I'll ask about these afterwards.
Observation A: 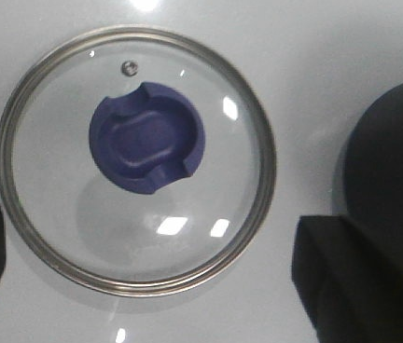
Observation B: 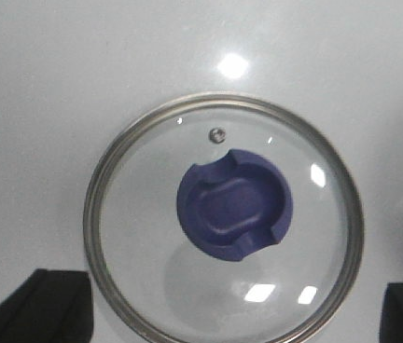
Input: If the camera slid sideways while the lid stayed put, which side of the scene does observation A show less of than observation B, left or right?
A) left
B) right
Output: A
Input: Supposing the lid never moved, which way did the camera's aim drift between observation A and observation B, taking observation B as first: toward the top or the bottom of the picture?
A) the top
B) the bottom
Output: B
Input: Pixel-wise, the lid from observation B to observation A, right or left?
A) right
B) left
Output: B
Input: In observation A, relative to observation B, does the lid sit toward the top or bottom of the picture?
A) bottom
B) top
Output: B
